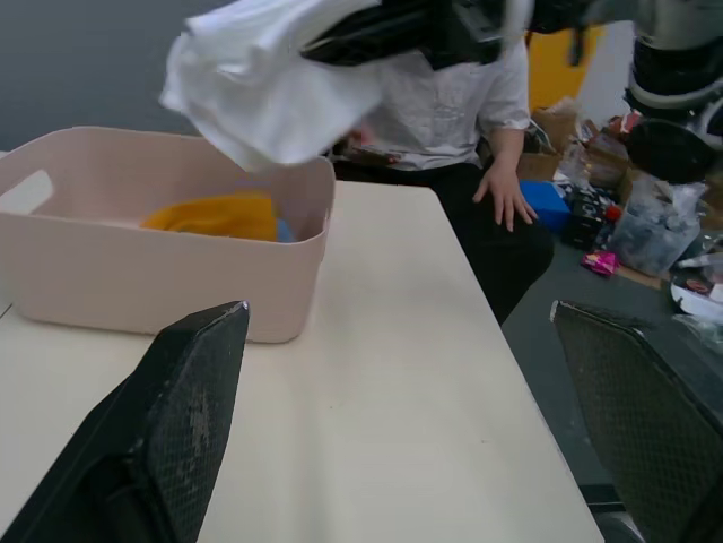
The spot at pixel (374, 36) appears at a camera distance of 22.8 centimeters.
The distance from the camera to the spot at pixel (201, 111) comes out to 21.7 centimeters.
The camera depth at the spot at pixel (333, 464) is 25.9 centimeters.
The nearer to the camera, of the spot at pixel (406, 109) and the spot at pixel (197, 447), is the spot at pixel (197, 447).
